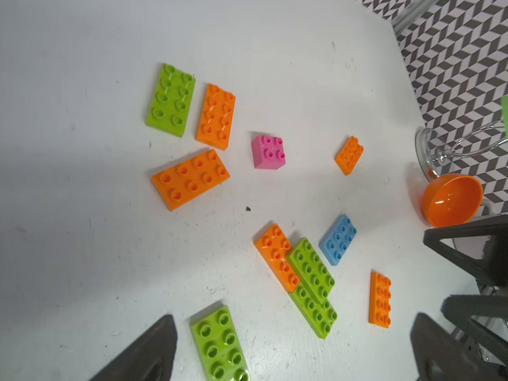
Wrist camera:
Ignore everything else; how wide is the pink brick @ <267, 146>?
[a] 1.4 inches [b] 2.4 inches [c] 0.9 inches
[a]
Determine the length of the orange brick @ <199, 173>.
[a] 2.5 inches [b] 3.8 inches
[a]
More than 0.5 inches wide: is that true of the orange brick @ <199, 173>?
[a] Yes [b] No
[a]
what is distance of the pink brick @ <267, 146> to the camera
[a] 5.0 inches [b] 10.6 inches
[b]
